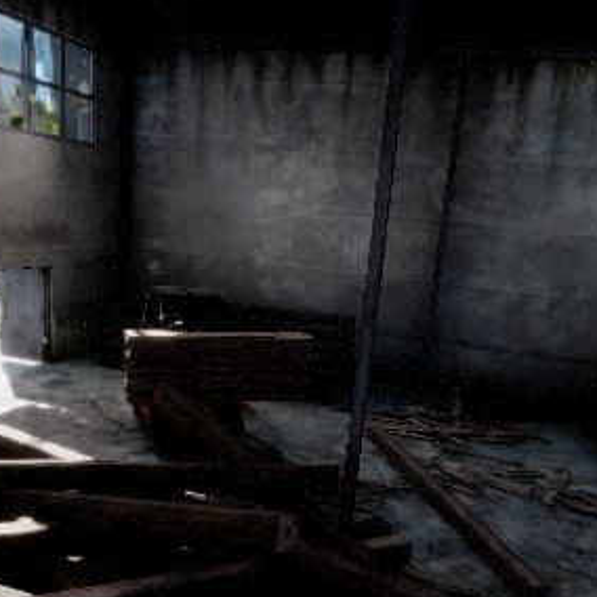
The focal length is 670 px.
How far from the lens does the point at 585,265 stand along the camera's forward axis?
1442 cm

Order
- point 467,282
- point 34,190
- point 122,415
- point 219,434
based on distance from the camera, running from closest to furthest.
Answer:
point 219,434 < point 122,415 < point 34,190 < point 467,282

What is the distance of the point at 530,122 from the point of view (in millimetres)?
14522

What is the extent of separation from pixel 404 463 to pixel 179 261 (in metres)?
9.03

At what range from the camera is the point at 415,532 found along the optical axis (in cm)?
831

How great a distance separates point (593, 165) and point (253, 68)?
7.74m

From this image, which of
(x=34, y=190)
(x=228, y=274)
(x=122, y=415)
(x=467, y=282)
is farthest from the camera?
(x=228, y=274)

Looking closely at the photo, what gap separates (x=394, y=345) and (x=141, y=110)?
8323 millimetres

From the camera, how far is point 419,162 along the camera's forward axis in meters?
15.3

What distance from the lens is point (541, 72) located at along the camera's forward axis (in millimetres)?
14391

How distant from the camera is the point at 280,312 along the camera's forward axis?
15.0 metres

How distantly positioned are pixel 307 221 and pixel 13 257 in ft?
21.1

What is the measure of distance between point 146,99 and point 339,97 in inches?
188

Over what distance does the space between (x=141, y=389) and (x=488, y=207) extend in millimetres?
9128

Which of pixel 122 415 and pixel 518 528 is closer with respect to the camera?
pixel 518 528

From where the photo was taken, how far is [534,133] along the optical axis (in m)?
14.5

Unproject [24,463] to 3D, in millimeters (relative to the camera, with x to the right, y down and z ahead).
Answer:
(-2455, 1501, 5917)

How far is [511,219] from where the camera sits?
582 inches

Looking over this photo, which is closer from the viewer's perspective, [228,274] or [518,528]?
[518,528]

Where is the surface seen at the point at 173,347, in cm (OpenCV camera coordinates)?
(-169, 71, 915)

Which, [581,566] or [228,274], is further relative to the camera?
[228,274]

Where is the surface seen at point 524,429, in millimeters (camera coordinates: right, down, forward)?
(4562, 2685, 13242)

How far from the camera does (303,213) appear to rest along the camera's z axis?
1611cm
